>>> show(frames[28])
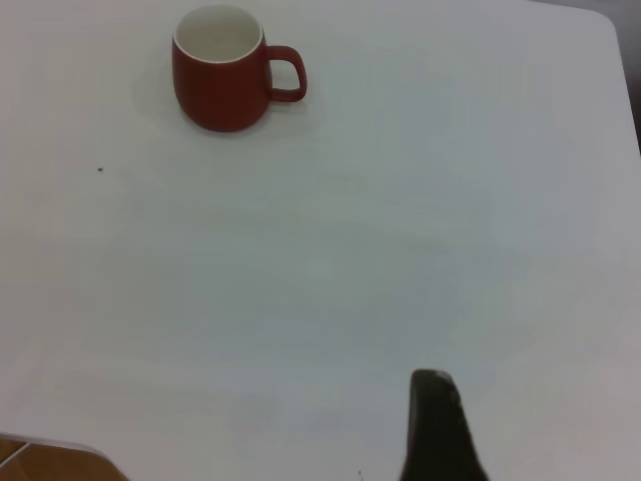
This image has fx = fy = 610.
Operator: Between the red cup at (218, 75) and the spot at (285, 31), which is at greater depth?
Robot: The spot at (285, 31).
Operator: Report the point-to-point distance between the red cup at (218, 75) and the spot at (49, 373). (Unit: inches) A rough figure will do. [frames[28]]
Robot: 10 inches.
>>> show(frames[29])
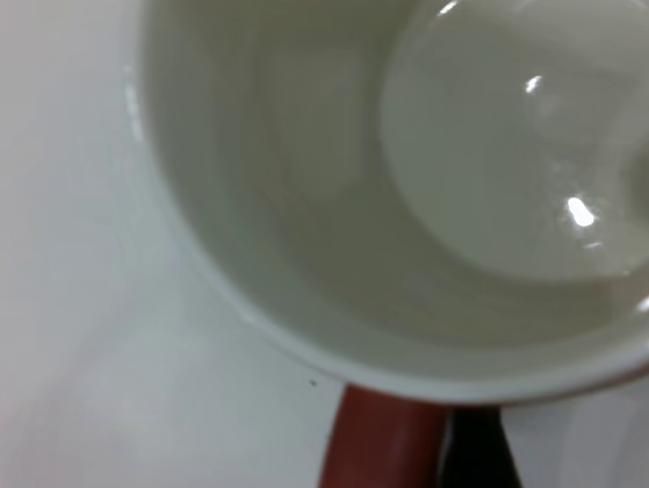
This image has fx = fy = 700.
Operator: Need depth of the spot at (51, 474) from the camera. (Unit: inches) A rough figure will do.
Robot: 8 inches.
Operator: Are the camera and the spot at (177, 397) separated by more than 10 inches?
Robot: No.
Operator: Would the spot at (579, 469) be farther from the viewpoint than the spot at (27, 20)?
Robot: No.
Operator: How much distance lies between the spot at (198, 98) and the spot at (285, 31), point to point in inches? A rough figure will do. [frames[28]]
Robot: 6 inches.
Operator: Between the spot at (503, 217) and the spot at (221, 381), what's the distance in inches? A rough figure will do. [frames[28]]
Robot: 11 inches.
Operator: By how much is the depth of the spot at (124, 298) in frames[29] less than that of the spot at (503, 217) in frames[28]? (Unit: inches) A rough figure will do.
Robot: 13 inches.
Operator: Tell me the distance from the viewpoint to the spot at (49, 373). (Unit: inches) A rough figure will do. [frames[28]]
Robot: 17 inches.
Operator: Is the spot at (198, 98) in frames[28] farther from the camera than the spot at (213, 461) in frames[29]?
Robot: Yes.
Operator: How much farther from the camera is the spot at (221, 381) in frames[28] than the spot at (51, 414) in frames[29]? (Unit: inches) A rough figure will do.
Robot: 10 inches.
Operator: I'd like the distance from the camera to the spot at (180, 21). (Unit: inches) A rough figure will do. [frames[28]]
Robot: 20 inches.
